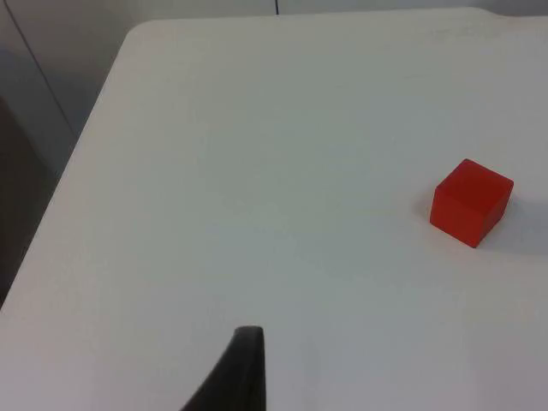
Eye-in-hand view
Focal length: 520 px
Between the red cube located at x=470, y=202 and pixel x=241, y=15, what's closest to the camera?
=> the red cube located at x=470, y=202
